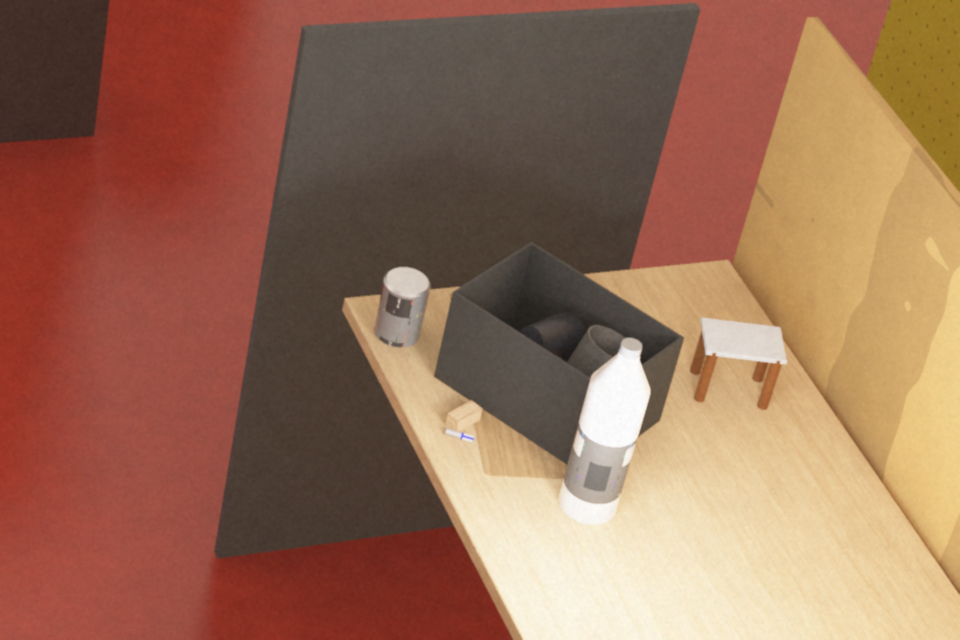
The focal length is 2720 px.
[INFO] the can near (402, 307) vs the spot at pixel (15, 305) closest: The can near (402, 307).
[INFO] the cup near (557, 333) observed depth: 4.15m.
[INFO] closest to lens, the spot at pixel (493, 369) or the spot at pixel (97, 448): The spot at pixel (493, 369).
